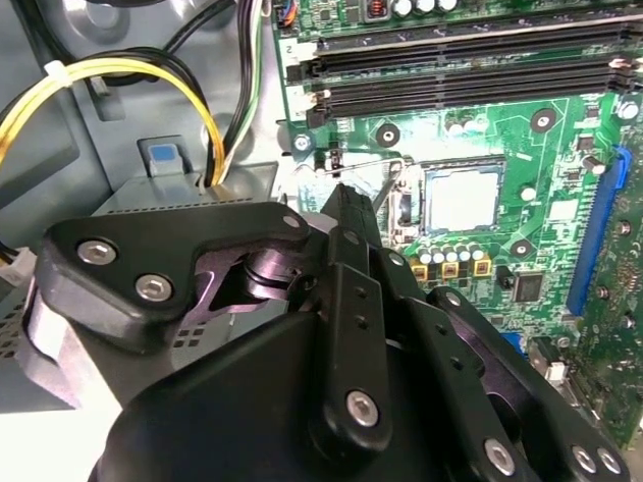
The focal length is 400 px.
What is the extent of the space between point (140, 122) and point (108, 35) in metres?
0.04

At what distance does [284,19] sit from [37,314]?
0.15 meters

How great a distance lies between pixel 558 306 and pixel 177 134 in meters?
0.25

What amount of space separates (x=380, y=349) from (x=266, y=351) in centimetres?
2.2

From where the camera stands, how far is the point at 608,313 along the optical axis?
0.712 ft

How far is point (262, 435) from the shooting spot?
0.06 meters

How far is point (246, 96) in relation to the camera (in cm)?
18.7

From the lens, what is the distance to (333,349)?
0.07 m

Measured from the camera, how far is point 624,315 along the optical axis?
0.670 ft

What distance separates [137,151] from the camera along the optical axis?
219 mm

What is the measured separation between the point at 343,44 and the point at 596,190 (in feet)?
0.52

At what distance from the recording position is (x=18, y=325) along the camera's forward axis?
125 mm

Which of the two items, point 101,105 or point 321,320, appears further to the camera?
point 101,105

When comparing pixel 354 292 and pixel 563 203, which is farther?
pixel 563 203

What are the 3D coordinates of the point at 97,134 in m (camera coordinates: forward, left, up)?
(0.214, 0.121, 0.058)

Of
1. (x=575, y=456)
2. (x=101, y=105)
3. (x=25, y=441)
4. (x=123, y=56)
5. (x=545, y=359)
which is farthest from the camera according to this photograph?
(x=545, y=359)

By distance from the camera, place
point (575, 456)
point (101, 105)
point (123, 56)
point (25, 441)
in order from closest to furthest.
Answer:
1. point (575, 456)
2. point (25, 441)
3. point (123, 56)
4. point (101, 105)

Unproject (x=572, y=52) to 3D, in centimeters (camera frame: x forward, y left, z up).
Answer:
(18.0, -11.3, 8.5)

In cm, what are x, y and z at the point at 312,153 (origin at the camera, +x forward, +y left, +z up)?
(20.8, 0.5, 4.5)

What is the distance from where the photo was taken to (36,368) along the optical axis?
7.8cm

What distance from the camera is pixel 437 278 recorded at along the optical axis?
248 millimetres

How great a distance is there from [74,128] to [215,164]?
0.275ft

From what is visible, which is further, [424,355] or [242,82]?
[242,82]
